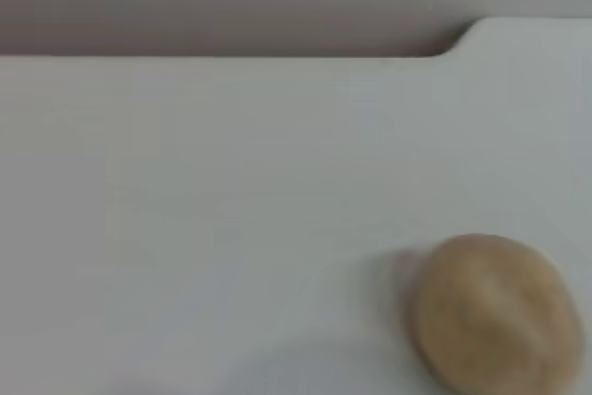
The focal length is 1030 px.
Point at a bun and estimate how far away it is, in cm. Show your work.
Position in the image: (494, 317)
Edge pixels: (410, 320), (579, 320)
Apparent size = 579 - 410 = 169 px
Physical size ≈ 6.0 cm
Depth = focal length × physical size / apparent size = 1030 × 6.0 / 169 = 36.6 cm
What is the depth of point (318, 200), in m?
0.39
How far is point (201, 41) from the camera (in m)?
0.42
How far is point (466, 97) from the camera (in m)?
0.47
